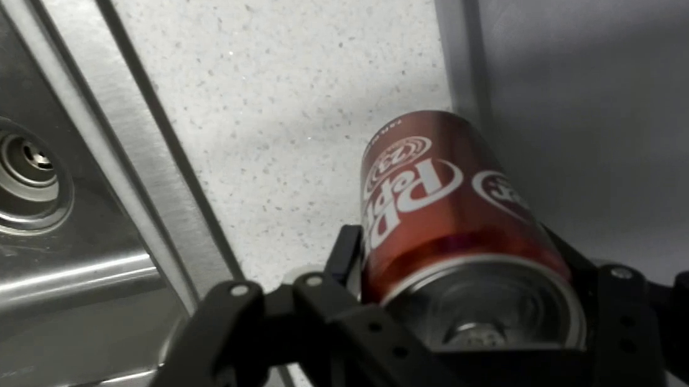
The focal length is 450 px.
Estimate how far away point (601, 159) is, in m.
0.238
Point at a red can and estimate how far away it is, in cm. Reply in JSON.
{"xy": [466, 274], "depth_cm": 11.9}
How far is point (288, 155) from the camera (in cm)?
24.0
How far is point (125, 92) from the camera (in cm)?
22.1
